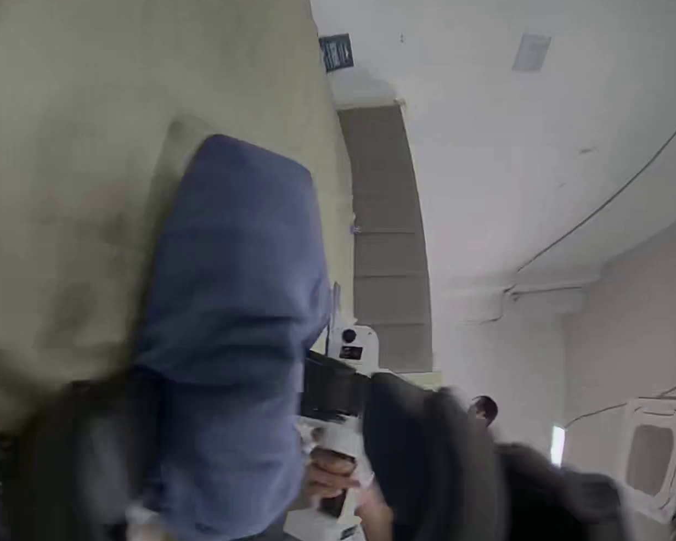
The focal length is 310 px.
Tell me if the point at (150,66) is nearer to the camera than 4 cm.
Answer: no
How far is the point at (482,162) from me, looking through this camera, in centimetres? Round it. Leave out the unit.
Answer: 190
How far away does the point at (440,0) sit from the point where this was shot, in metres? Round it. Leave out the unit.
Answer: 0.83
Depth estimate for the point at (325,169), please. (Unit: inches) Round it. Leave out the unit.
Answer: 24
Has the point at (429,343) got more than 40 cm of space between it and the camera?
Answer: yes
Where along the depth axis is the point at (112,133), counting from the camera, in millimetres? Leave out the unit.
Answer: 70
